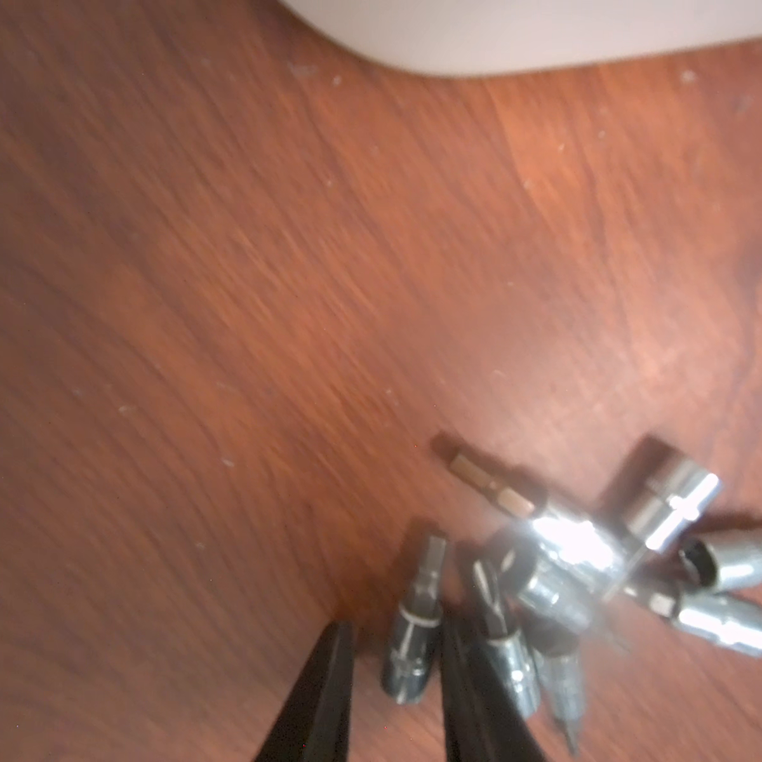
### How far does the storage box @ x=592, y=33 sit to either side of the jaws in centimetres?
Right 3.1 centimetres.

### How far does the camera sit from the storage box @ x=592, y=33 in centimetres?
6.9 centimetres.

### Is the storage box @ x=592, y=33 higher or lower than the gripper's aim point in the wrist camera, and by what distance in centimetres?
Up 10.5 centimetres.

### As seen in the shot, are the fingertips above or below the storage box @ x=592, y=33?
Below.

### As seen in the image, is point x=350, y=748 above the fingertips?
No.

